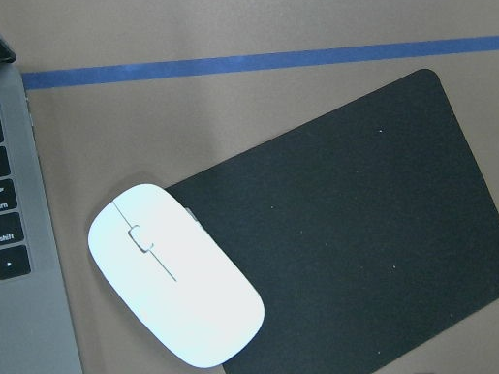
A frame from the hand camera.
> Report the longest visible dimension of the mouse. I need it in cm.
Maybe 12.3 cm.
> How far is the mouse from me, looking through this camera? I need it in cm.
Roughly 27.8 cm from the viewpoint.
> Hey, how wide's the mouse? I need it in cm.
It's about 6.4 cm across.
